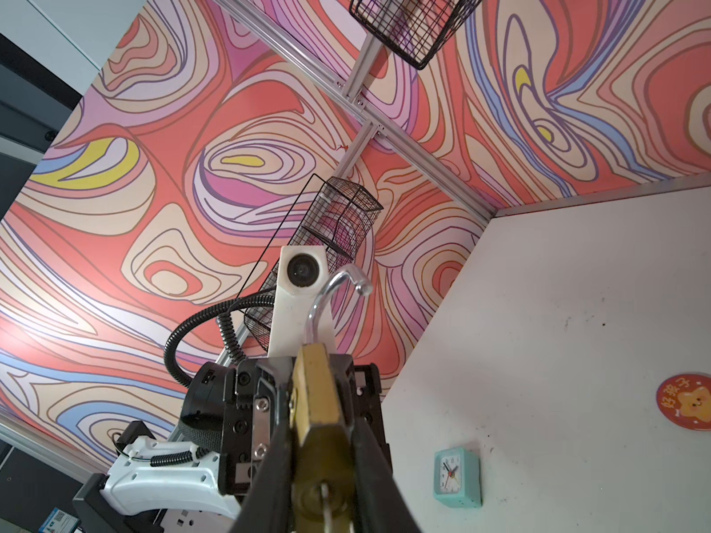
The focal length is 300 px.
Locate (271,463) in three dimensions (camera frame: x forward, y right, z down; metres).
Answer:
(0.072, -0.021, 0.046)

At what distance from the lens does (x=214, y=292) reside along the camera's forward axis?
0.688 meters

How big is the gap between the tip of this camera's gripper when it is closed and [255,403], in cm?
8.2

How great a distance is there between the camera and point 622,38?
0.388m

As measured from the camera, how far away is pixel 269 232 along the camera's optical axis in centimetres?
71.5

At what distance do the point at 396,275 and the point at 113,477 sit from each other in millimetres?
657

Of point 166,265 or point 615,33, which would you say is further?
point 166,265

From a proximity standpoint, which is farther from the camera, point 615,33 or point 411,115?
point 411,115

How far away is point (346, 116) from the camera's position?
0.752 metres

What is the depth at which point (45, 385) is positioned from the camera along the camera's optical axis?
60.1 centimetres

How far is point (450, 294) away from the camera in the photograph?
0.753 meters

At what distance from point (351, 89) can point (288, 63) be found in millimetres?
175

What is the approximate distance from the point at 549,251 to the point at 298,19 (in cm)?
66.6

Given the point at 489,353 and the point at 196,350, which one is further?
the point at 196,350

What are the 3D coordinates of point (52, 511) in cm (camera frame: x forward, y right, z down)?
(65.0, -75.2, 57.2)

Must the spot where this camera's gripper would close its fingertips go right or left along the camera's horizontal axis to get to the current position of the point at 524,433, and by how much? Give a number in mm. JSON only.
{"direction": "right", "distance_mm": 234}

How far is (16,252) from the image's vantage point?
572 mm

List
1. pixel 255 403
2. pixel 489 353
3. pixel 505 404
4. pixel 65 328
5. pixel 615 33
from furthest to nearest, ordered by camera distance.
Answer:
pixel 65 328
pixel 489 353
pixel 505 404
pixel 615 33
pixel 255 403

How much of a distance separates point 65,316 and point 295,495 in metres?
0.841

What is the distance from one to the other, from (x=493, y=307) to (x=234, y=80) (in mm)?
740

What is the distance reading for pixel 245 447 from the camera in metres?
0.171

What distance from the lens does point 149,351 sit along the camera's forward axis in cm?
65.6

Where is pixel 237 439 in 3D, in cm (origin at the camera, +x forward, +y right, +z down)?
(17.2, -7.1, 9.7)

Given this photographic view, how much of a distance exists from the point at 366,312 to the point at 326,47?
590mm

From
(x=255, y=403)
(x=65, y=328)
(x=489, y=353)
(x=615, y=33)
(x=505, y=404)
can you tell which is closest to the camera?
(x=255, y=403)

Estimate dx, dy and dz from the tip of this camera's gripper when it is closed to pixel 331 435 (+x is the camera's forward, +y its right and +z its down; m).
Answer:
(-0.018, 0.007, -0.010)

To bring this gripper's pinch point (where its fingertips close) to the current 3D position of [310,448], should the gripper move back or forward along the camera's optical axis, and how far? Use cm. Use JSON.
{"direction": "back", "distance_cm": 1.9}
